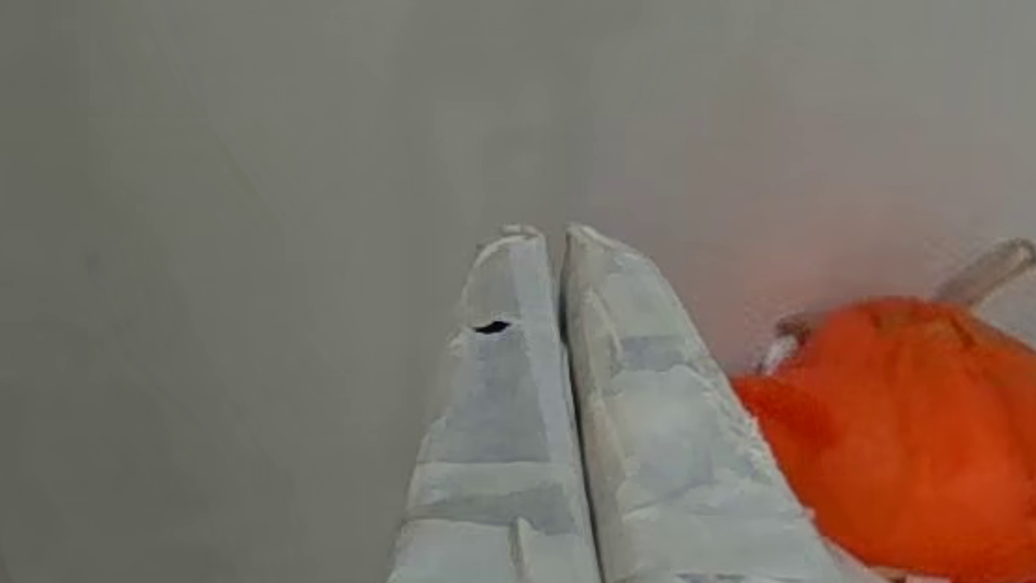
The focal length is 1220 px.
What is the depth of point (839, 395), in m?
0.70
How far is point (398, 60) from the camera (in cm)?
60.2
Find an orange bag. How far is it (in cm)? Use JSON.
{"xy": [947, 464], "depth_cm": 68.1}
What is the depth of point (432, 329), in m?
0.73
